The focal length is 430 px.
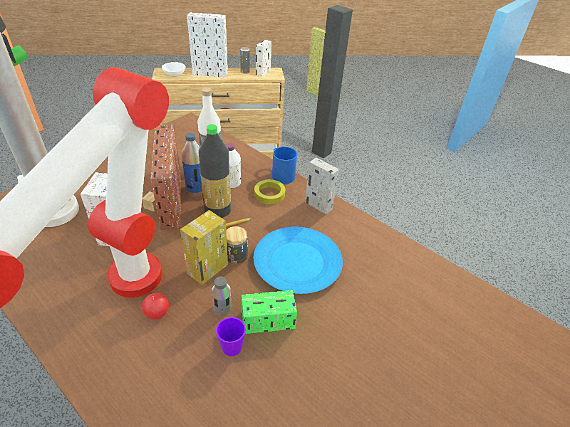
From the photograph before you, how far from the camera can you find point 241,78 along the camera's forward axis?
2367 mm

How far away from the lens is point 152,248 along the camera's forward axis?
1.272 m

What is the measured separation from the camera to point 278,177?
1.517 meters

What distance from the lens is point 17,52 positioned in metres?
1.493

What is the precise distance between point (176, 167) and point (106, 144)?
0.521m

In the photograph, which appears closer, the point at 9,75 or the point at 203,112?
the point at 9,75

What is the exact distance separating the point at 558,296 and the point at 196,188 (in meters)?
1.926

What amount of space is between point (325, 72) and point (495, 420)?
7.043 feet

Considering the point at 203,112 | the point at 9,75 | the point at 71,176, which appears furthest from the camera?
the point at 203,112

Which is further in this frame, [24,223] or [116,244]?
[116,244]

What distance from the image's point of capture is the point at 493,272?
7.523ft

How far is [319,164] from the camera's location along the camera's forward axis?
1.341 meters

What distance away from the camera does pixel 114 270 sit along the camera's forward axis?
115.9 centimetres

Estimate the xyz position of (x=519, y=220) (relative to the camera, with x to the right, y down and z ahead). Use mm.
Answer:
(1433, 46, 2614)

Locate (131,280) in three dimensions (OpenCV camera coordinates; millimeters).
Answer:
(-405, 176, 1130)

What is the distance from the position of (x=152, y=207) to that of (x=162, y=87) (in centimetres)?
55.3

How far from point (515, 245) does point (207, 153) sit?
2006 millimetres

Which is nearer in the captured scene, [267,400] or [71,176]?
[71,176]

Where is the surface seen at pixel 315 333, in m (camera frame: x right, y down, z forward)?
(0.077, 0.304, 1.086)

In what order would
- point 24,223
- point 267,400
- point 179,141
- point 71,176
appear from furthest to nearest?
point 179,141 > point 267,400 > point 71,176 > point 24,223

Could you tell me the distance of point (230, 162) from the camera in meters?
1.427

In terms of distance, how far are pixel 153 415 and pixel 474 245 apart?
2.051 meters

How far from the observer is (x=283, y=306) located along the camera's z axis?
1054mm
